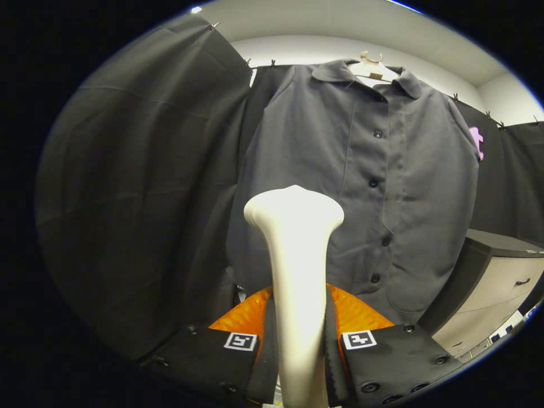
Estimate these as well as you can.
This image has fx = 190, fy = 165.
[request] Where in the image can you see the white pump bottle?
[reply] The camera can't see the white pump bottle from here.
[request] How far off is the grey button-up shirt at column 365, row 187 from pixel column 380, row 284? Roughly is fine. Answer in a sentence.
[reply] The real-world distance between pixel column 380, row 284 and the grey button-up shirt at column 365, row 187 is approximately 20 cm.
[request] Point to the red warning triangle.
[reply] This photo doesn't show any red warning triangle.
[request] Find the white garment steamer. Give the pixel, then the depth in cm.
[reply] column 295, row 249, 12 cm
